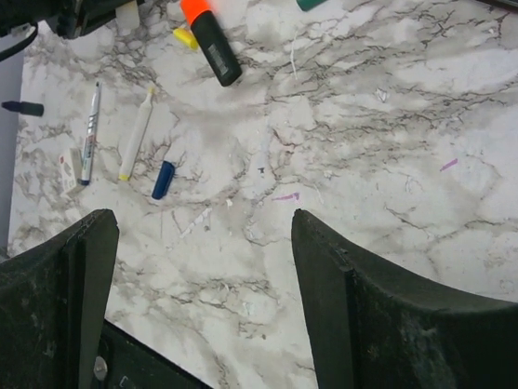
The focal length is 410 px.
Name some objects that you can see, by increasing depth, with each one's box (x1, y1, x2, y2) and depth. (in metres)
- yellow marker: [173, 28, 199, 50]; 0.407 m
- blue marker cap: [152, 161, 175, 200]; 0.420 m
- white marker: [119, 87, 154, 181]; 0.449 m
- white marker: [82, 82, 101, 185]; 0.519 m

